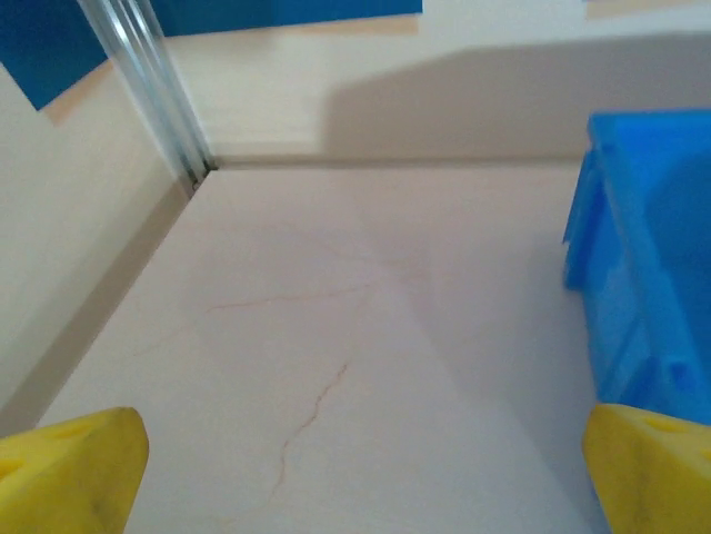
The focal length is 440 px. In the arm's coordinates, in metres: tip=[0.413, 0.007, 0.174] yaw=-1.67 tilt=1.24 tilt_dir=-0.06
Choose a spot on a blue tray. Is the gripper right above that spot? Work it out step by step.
Blue tray: at (638, 233)
Spot straight below the gripper: below the picture
Gap right in the picture ≈ 0.117 m
Gap up in the picture ≈ 0.103 m
Picture right, in the arm's axes = (cos(yaw), sin(yaw)) = (cos(-1.67), sin(-1.67)) = (-0.099, -0.995)
Picture up, in the arm's axes = (-sin(yaw), cos(yaw)) = (0.995, -0.099)
Move = gap right × picture right + gap up × picture up = 0.117 × (-0.099, -0.995) + 0.103 × (0.995, -0.099) = (0.091, -0.127) m
Goal = tip + move = (0.413, 0.007) + (0.091, -0.127) = (0.504, -0.120) m
Length of the move = √(0.091² + (-0.127)²) = 0.156 m
Lined up (within 0.02 m)? 0.156 ≥ 0.02, so no
